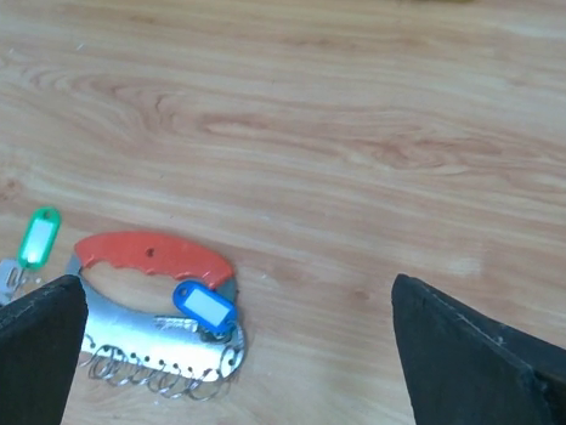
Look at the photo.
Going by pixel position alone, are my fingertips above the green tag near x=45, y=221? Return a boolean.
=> False
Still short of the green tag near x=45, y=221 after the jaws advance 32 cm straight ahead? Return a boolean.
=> False
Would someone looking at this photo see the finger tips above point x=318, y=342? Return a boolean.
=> True
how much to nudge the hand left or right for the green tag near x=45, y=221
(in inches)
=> 5.4 in to the left
